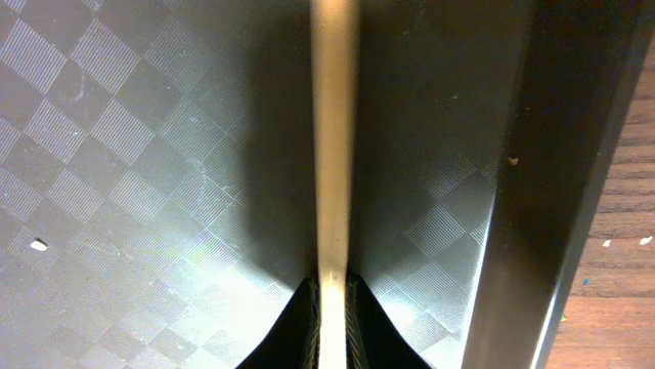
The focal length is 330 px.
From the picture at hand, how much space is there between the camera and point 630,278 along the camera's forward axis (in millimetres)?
95

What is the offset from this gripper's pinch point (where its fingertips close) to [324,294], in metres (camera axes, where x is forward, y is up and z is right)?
(0.002, 0.002, 0.000)

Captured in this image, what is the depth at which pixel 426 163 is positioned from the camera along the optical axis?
0.274 ft

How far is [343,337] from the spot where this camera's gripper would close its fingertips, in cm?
1.5

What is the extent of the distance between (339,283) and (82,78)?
3.33 inches

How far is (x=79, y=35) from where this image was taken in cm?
7.6

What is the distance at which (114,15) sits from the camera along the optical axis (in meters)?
0.074

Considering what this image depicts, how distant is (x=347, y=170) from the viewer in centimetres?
8.5

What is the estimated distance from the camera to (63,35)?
76mm

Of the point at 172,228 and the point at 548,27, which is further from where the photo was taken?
the point at 172,228

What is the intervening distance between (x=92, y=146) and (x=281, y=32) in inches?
2.26

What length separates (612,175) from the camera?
0.084 m

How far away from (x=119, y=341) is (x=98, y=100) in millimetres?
80

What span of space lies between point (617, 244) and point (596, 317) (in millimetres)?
26

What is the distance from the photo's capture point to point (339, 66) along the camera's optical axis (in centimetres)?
7.7

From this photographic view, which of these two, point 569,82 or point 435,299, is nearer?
point 569,82

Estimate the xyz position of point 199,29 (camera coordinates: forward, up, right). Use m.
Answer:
(0.075, 0.035, -0.028)

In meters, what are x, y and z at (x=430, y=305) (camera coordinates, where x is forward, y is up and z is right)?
(0.099, -0.037, 0.032)

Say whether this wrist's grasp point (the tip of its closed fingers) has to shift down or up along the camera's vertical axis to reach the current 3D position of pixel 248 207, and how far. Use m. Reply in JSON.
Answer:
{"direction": "up", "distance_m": 0.028}

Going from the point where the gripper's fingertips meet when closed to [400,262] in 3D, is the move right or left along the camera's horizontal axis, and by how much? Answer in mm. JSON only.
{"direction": "right", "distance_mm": 22}

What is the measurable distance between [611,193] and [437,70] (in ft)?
0.189

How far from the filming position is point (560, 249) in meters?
0.084

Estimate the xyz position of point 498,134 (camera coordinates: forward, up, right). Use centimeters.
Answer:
(8.0, 1.2, 4.2)

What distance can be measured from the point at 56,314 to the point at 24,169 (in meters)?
0.050

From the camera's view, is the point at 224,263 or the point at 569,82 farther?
the point at 224,263
